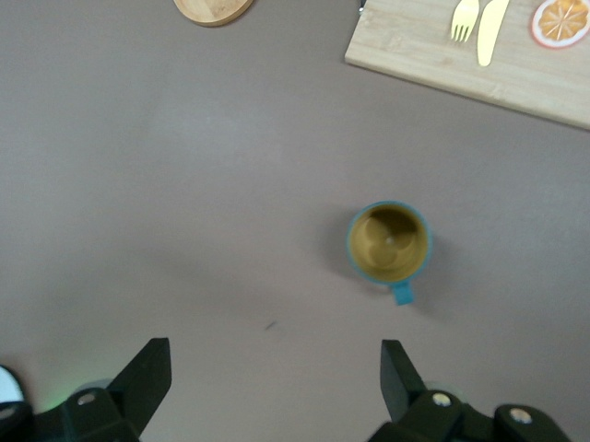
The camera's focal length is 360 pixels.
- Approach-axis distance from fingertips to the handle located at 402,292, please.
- 19 cm
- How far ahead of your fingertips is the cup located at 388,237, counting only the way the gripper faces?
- 28 cm
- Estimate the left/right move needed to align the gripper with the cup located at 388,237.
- right: 12 cm
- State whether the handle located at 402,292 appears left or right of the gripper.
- right
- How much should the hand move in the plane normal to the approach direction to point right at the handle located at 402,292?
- right: 11 cm, down: 2 cm
